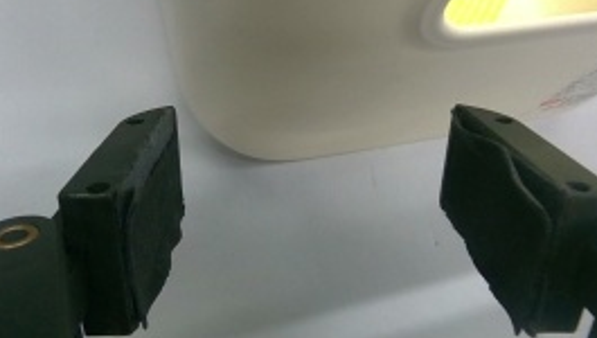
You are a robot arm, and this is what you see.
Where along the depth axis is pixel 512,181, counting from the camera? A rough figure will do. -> 9 cm
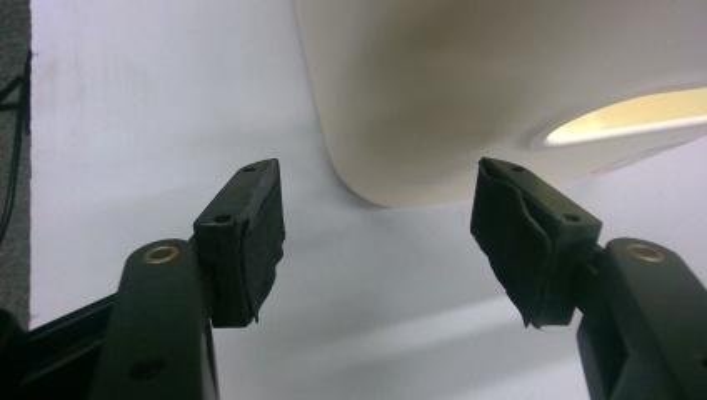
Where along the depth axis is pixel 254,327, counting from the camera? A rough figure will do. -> 16 cm
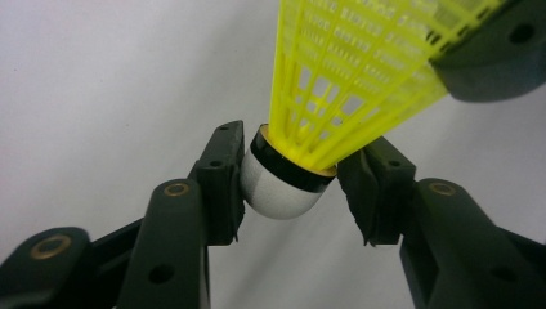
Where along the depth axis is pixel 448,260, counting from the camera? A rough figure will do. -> 5 cm
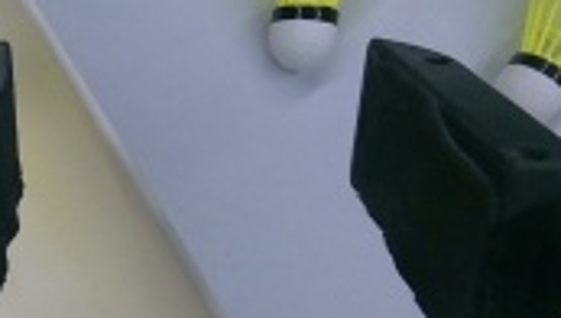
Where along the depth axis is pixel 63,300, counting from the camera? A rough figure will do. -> 25 cm
